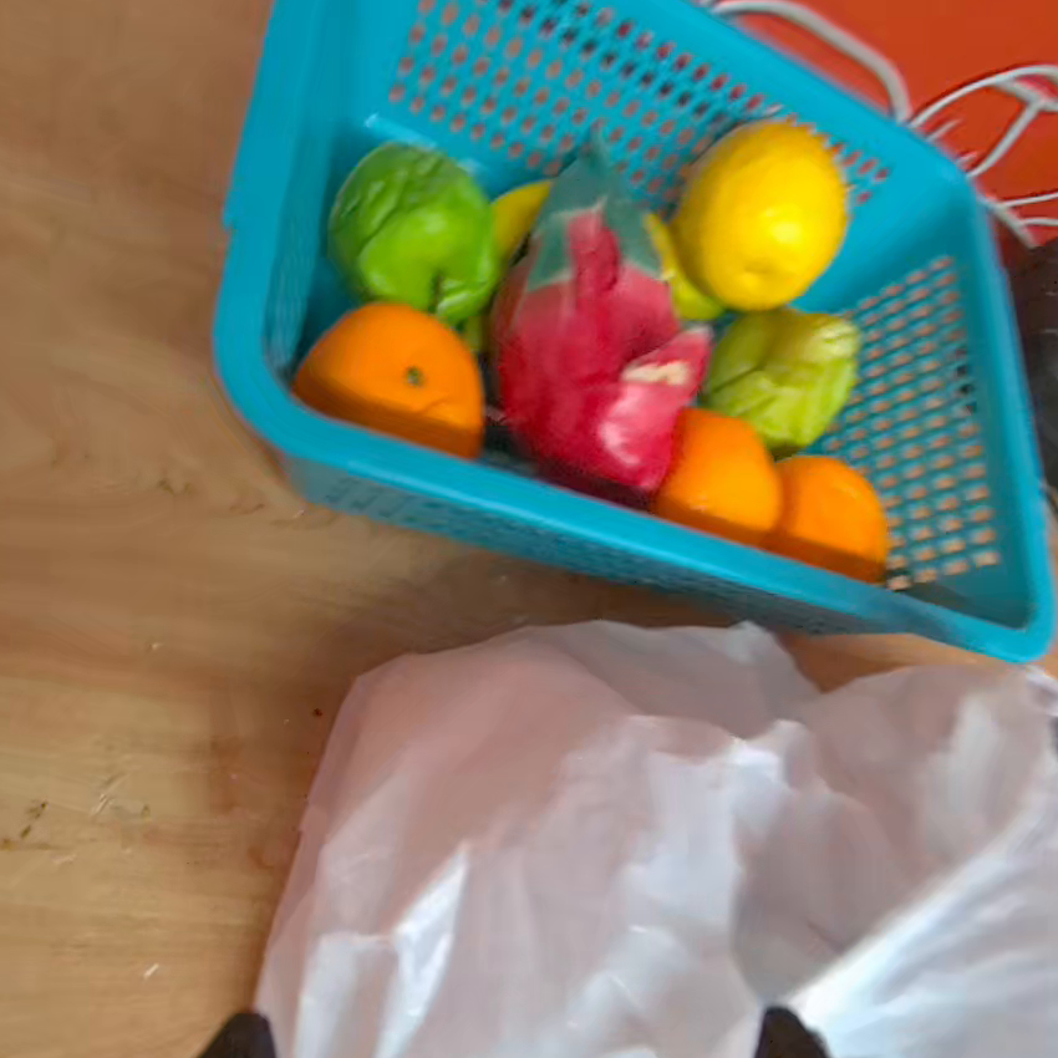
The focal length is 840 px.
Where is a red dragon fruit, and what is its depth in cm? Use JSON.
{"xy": [600, 364], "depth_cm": 32.3}
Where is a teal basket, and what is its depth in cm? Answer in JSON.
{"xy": [467, 31], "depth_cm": 38.1}
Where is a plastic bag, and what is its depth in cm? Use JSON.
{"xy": [625, 840], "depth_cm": 21.3}
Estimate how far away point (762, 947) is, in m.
0.21
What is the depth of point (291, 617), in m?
0.33
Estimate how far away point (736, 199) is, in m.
0.38
